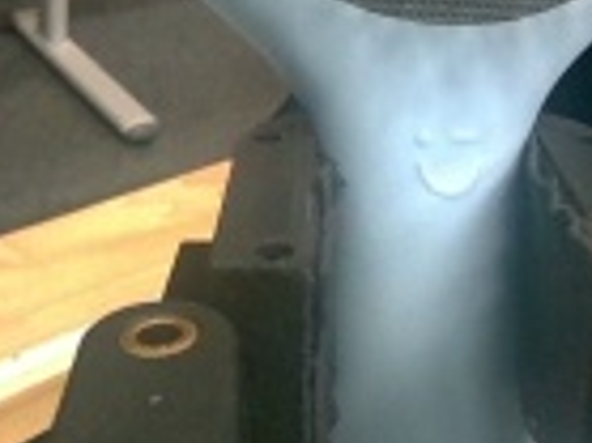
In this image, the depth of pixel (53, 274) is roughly 45.2 cm.
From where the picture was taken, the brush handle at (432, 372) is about 9.5 cm away.
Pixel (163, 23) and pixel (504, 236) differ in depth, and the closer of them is pixel (504, 236).
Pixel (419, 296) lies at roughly 9.4 cm from the camera.
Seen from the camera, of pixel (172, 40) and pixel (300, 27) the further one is pixel (172, 40).
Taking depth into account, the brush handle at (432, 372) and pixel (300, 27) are 3.7 cm apart.
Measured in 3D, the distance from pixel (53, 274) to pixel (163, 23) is 166.5 cm.
